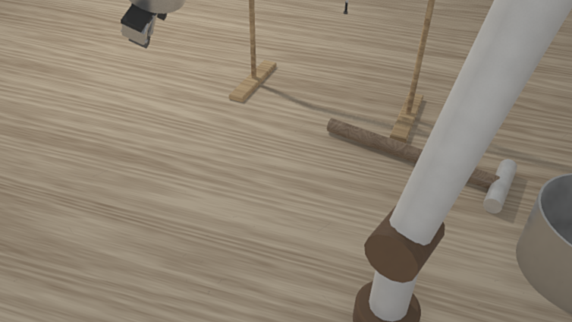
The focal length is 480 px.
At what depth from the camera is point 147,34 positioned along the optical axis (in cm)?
52.2

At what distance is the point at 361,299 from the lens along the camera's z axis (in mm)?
542

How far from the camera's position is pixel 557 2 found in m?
0.273

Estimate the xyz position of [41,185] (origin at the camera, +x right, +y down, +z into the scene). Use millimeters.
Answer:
(-368, 37, 738)

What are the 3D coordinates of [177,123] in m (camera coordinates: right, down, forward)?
(-0.195, -0.067, 0.872)

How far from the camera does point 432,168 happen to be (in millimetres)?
381

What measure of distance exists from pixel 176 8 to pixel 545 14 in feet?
1.176

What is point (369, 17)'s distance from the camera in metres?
1.266

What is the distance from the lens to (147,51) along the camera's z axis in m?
1.090

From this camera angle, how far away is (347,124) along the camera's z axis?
0.834 meters

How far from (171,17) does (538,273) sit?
1.024m

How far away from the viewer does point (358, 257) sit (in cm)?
63.6

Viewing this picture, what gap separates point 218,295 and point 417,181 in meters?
0.306

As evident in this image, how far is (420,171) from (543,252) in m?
0.286

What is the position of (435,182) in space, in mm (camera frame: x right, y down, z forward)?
(121, 17, 384)

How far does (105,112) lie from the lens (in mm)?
897

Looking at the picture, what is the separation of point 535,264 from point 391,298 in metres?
0.222
